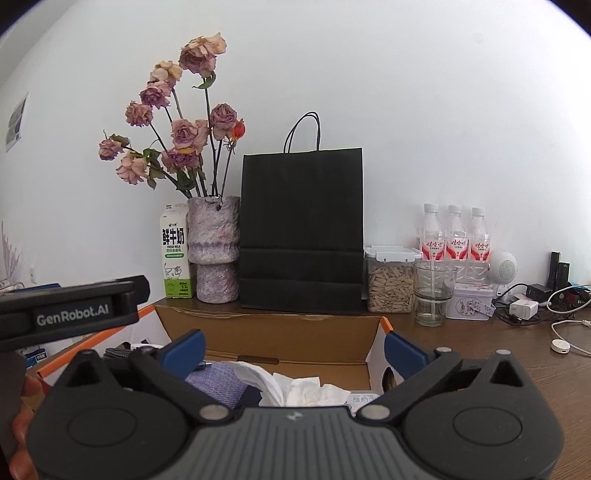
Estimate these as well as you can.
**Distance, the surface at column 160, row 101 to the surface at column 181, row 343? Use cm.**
52.1cm

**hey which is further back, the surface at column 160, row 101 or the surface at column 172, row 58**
the surface at column 172, row 58

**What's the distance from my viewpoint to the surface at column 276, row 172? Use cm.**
54.0cm

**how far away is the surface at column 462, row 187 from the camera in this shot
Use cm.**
54.8cm

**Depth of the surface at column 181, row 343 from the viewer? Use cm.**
10.4cm

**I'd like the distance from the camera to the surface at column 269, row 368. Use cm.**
34.4cm

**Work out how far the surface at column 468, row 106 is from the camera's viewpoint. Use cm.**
50.1cm

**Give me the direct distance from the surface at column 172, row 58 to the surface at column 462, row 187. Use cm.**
92.2cm

